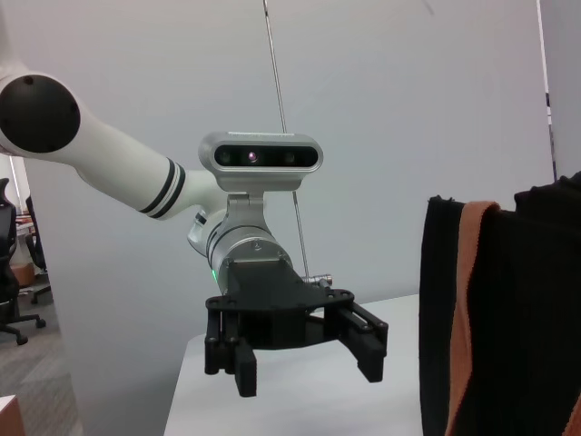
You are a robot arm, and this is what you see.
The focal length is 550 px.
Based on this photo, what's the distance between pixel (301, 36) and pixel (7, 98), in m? Straight line: 0.49 m.
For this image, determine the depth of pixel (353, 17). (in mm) The depth is 815 mm.
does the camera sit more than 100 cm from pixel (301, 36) No.
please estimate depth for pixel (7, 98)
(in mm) The depth is 414 mm.
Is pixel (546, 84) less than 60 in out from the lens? Yes.
